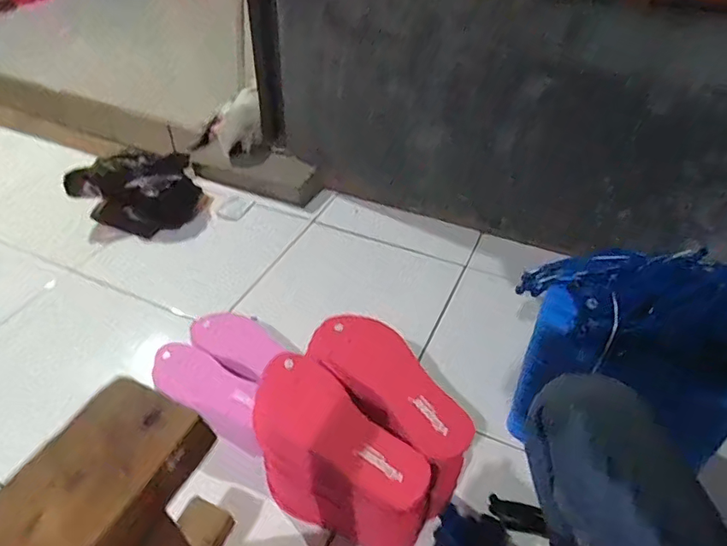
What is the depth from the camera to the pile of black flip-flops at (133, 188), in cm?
127.1
